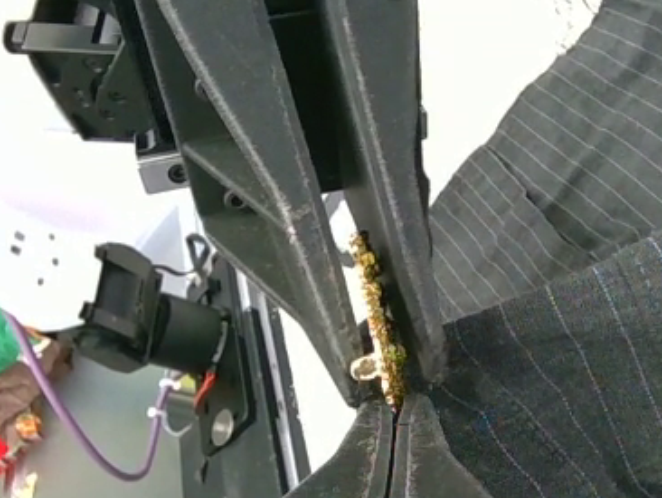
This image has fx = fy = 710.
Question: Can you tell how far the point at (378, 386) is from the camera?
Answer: 144 mm

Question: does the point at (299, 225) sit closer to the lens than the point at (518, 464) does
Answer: Yes

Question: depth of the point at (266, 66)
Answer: 142 mm

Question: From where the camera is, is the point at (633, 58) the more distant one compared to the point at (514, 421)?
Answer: Yes

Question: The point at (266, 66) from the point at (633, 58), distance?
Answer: 302 mm

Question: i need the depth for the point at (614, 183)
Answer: 363 mm

